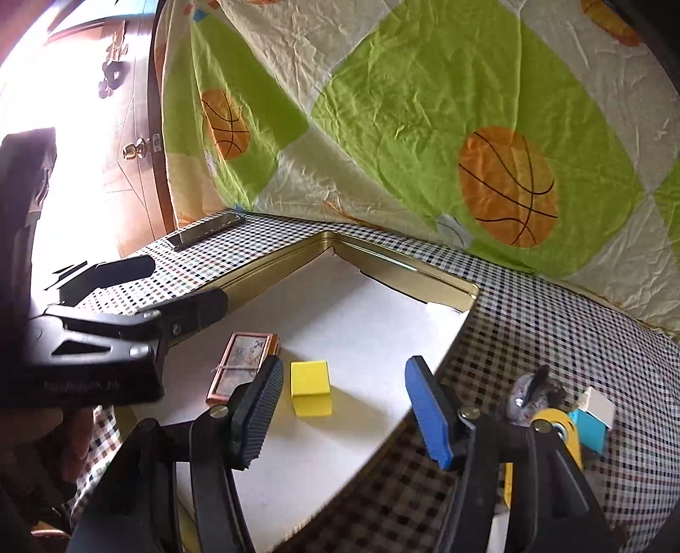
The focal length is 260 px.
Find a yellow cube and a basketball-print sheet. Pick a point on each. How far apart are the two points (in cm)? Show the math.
Yellow cube: pixel (310, 383), depth ≈ 15.9 cm
Basketball-print sheet: pixel (513, 133), depth ≈ 22.9 cm
Gap in the image plane ≈ 34.7 cm
Depth gap = 22.9 − 15.9 = 7.0 cm
Distance = √(gap in the image plane² + depth gap²) = √(34.7² + 7.0²) = 35.4 cm
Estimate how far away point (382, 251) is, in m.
0.290
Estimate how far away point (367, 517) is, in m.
0.111
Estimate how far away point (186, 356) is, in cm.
19.8
